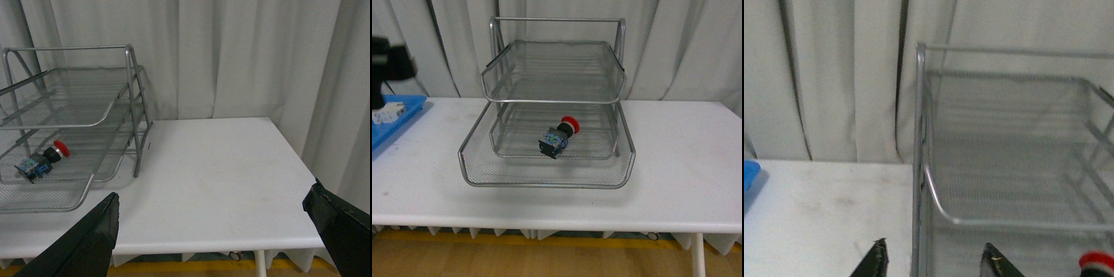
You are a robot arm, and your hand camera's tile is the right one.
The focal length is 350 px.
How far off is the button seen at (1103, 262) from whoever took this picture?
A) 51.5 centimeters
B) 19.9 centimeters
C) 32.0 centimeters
C

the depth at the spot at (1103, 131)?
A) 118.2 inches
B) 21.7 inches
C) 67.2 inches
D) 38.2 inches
B

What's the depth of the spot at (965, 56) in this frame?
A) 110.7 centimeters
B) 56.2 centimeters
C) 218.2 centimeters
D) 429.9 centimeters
B

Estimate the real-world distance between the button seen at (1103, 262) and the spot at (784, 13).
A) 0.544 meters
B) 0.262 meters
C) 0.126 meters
A

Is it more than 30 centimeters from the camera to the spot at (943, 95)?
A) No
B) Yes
B

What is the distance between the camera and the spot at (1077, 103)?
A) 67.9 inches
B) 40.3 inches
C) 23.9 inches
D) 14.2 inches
C

